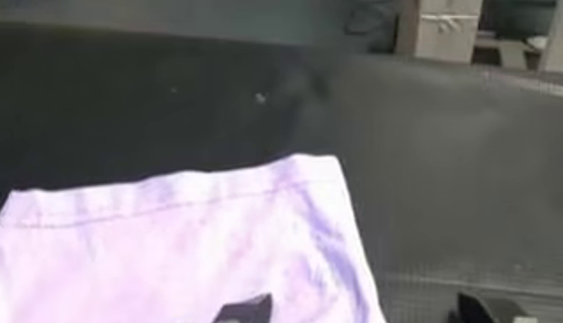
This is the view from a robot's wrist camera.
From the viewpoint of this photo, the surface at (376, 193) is 27 centimetres away.
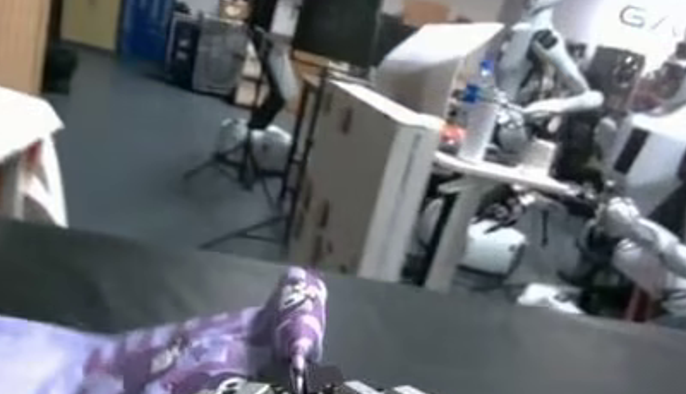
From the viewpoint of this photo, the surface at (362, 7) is 218 centimetres away.
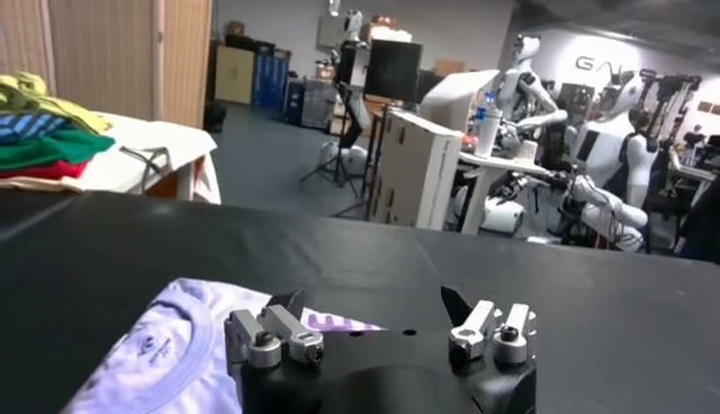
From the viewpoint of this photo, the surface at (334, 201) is 316 centimetres away.
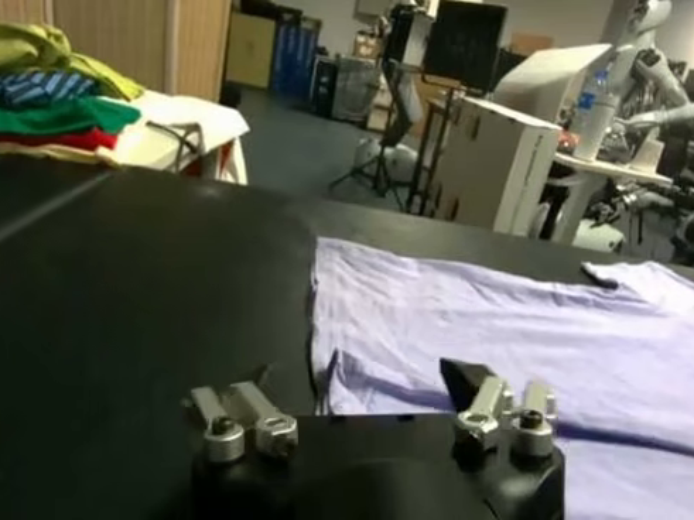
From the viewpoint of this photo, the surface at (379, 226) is 57 centimetres away.
